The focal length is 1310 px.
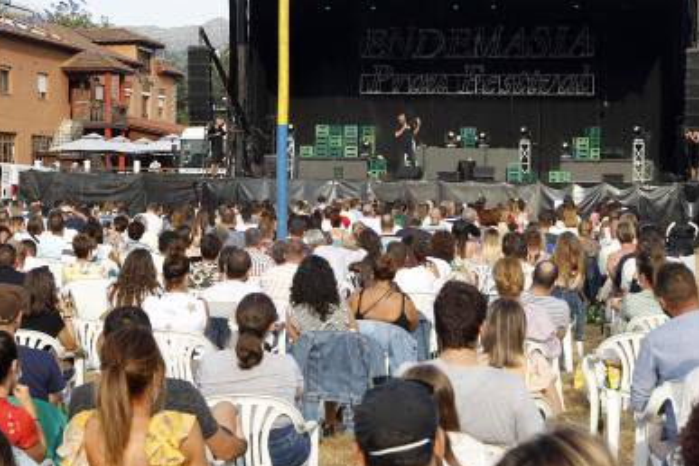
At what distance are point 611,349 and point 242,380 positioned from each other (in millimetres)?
2370

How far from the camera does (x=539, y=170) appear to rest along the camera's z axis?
28127 millimetres

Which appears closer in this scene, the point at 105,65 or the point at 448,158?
the point at 448,158

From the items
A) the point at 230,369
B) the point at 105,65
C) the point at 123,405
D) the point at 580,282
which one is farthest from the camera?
the point at 105,65

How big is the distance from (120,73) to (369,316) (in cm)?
3761

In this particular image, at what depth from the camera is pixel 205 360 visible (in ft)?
18.9

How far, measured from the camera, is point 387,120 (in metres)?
28.5

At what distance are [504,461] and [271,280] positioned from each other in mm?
6798

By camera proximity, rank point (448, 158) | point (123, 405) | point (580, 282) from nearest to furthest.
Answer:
point (123, 405), point (580, 282), point (448, 158)

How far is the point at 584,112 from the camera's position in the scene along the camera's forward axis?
27.9 meters

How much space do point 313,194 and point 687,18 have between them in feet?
24.5

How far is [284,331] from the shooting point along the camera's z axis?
838cm

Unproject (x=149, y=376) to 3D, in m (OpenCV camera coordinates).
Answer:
(-0.59, 0.42, 3.87)

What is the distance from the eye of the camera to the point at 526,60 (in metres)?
27.8

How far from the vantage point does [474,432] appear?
4645mm

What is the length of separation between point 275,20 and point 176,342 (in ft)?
66.4

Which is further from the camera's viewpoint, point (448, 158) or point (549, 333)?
point (448, 158)

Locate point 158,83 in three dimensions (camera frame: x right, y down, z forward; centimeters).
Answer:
(-759, -591, 5228)

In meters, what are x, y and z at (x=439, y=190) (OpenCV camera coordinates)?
(1.59, -0.74, 23.09)

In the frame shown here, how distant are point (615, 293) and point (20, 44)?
3309 centimetres

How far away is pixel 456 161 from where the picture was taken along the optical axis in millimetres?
27084

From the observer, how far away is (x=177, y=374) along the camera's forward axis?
22.6ft

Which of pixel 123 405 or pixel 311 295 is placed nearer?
pixel 123 405
